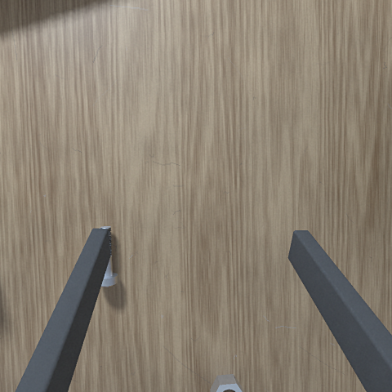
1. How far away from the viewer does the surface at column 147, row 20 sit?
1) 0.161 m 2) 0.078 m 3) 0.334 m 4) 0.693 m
1
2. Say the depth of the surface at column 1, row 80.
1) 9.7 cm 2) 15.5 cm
2
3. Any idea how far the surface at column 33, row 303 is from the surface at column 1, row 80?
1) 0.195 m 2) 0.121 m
2
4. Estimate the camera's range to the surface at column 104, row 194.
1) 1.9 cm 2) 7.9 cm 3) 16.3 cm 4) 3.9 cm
3
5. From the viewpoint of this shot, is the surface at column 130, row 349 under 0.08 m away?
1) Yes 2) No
2
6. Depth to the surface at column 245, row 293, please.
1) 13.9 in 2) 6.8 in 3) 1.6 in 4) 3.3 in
2
